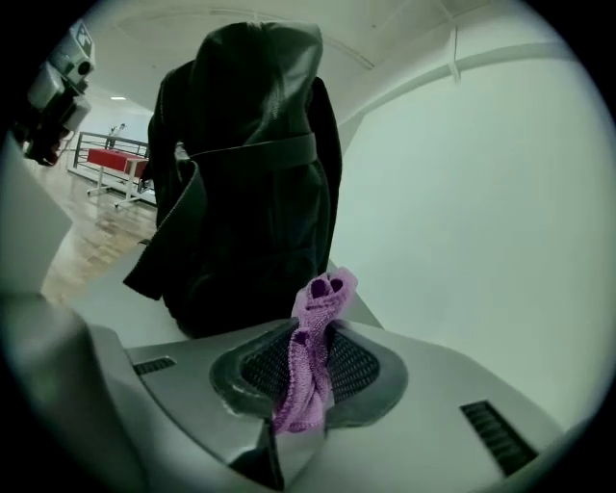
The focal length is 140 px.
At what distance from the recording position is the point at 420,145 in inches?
19.31

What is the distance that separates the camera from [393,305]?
17.43 inches

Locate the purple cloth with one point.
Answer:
(326, 294)

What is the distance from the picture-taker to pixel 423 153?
467 millimetres

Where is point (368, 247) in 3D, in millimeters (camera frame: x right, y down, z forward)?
(274, 3, 656)

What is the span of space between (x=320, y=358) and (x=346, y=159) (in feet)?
4.899

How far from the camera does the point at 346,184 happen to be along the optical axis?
41.37 inches

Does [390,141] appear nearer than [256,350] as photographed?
No

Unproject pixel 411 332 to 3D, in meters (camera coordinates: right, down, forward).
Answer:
(0.305, 0.258, 0.346)

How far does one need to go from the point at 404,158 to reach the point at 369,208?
31.7cm

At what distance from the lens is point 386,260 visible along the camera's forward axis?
53.8cm

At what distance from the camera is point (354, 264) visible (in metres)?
0.703

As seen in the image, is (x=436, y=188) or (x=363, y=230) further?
(x=363, y=230)

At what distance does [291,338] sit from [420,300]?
0.450 metres

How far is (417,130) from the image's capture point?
1.684 ft

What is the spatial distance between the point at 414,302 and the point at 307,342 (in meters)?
0.446

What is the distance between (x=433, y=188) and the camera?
1.348 ft

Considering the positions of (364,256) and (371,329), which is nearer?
(371,329)
